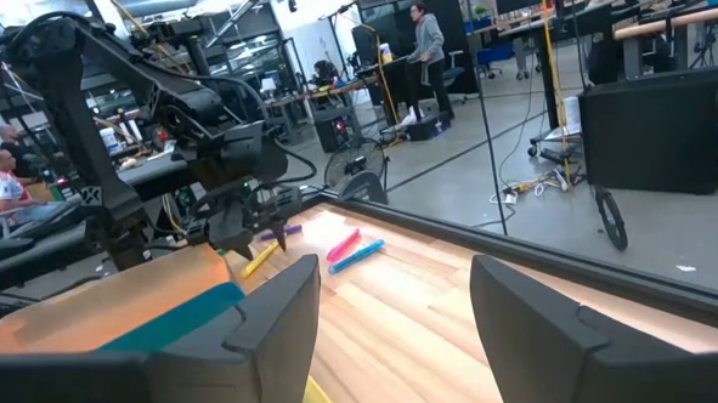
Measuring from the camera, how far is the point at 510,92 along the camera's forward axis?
4.728m

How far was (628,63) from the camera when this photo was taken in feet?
7.226

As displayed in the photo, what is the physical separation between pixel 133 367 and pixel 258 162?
0.476m

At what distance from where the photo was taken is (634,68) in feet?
7.187

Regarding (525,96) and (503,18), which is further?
(525,96)

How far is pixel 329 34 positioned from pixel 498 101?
2228mm

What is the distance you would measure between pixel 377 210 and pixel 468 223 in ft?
5.774

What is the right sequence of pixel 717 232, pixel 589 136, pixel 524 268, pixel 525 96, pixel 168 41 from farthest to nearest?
pixel 525 96 → pixel 589 136 → pixel 717 232 → pixel 168 41 → pixel 524 268

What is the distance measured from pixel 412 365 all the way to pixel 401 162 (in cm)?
365.2

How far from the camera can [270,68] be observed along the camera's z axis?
5109mm

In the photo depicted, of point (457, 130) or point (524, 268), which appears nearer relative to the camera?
point (524, 268)

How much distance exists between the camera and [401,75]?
4481 millimetres

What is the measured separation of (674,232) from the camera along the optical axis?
1.607 metres

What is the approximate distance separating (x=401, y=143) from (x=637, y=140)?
2.847m

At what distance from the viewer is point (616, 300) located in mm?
335

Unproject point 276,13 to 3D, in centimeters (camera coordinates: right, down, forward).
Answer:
(-103.9, -236.3, 494.5)

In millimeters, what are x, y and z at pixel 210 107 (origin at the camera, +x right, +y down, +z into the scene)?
(-194, -123, 515)

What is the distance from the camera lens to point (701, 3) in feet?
6.713

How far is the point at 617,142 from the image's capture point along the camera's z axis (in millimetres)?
2001

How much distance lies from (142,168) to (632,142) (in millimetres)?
2157

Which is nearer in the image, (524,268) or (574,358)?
(574,358)

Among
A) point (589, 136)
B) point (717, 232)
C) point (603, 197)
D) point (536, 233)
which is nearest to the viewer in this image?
point (717, 232)

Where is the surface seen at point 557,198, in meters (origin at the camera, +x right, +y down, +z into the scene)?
(1.111, -0.017, 2.189)
